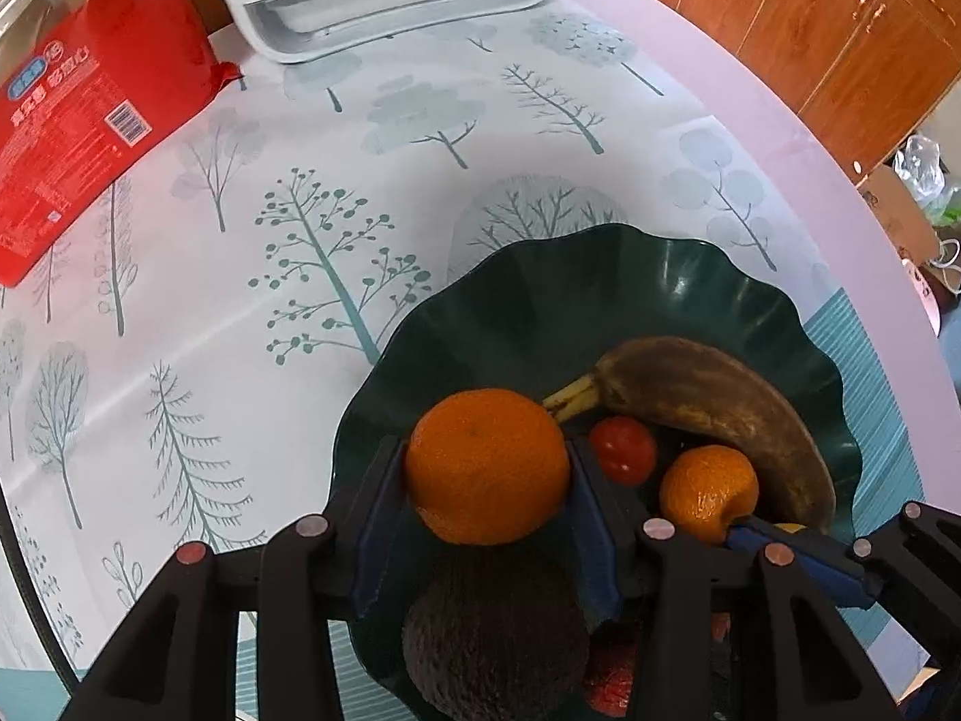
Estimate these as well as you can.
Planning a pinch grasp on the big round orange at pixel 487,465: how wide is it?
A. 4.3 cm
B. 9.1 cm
A. 4.3 cm
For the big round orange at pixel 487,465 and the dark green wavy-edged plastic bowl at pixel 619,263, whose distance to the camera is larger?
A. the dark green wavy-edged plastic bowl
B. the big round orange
A. the dark green wavy-edged plastic bowl
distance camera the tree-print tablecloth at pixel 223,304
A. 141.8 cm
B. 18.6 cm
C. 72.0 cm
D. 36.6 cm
B. 18.6 cm
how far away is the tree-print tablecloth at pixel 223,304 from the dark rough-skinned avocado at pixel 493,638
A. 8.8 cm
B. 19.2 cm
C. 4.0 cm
B. 19.2 cm
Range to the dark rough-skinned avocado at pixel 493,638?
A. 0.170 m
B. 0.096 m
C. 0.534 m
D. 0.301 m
B. 0.096 m
